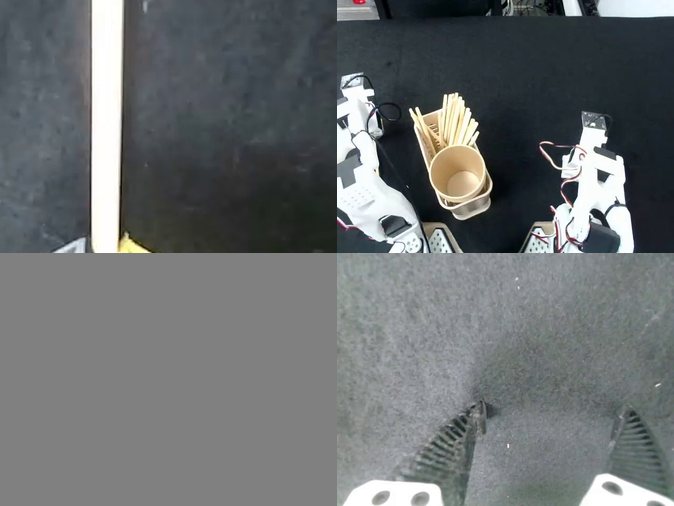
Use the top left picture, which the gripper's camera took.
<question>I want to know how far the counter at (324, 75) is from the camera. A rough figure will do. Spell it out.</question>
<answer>eleven centimetres</answer>
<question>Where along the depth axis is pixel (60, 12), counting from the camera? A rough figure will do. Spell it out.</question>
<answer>eleven centimetres</answer>
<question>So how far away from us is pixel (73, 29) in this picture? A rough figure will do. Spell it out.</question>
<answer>eleven centimetres</answer>
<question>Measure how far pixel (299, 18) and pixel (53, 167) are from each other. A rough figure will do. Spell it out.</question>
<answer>six centimetres</answer>
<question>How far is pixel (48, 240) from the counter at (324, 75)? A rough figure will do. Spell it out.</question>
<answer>seven centimetres</answer>
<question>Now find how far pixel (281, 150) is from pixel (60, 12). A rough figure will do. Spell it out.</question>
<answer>five centimetres</answer>
